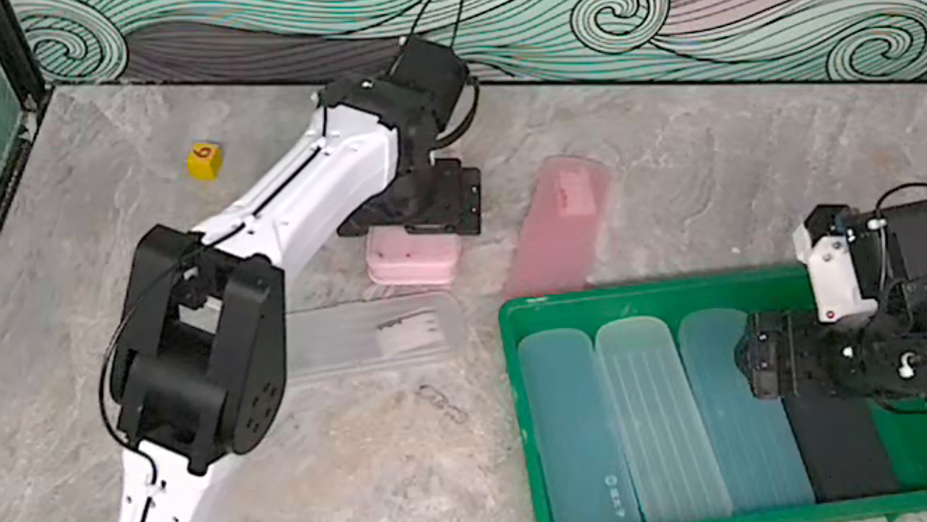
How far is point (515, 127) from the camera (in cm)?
120.3
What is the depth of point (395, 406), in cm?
96.3
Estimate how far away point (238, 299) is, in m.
0.591
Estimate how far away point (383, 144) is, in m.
0.728
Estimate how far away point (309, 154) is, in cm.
69.6
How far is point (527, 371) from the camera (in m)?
0.980
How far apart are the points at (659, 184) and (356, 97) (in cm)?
48.6
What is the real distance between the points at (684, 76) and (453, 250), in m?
0.456
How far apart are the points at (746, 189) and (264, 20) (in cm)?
59.9
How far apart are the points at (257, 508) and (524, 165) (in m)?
0.473
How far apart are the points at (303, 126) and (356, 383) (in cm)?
35.5
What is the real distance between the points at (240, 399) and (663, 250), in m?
0.596
